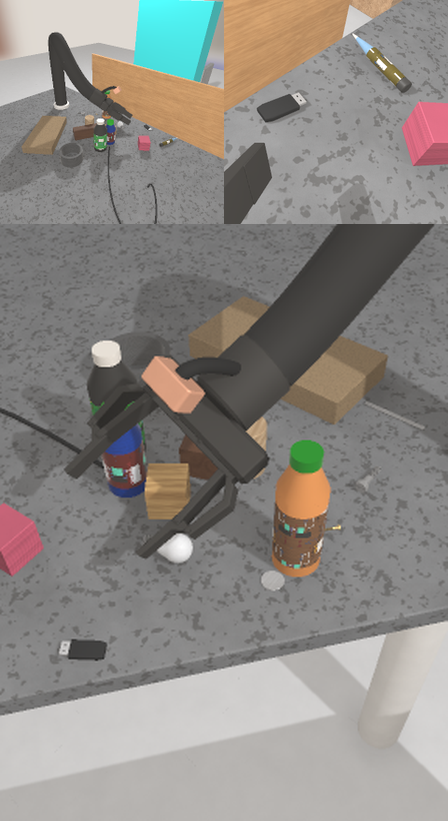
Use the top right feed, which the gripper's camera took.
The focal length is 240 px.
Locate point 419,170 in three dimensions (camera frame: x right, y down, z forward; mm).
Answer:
(83, 58, 228)

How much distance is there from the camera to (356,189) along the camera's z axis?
208 millimetres

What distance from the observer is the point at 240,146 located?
0.22 m

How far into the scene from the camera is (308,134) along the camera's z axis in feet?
0.77

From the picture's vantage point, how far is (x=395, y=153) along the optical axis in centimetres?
23.6

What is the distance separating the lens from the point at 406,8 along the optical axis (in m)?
0.44

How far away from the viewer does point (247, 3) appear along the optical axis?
0.59m

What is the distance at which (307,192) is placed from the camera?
201 mm

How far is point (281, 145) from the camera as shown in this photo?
22.4 centimetres

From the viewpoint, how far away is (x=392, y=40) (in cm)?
36.1

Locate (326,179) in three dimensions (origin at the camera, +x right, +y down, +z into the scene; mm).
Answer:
(-8, 58, 210)

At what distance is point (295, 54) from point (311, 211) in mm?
734

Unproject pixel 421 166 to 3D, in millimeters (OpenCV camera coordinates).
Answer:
(86, 55, 231)
